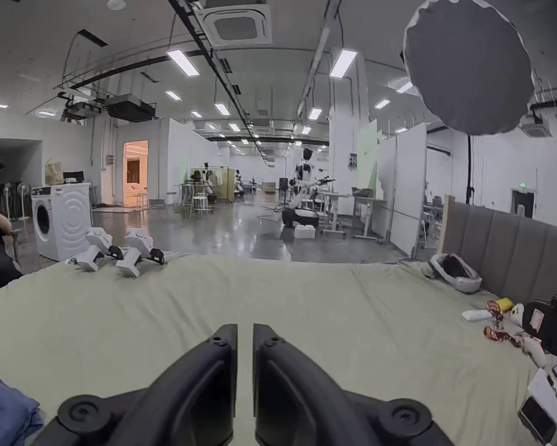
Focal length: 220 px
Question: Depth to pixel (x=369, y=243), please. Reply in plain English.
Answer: In camera coordinates, pixel (x=369, y=243) has a depth of 358 cm.

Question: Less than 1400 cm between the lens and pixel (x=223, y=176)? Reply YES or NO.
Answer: YES

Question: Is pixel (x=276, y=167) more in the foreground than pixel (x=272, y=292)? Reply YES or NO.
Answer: NO

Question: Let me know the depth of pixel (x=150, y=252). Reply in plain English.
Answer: In camera coordinates, pixel (x=150, y=252) has a depth of 82 cm.

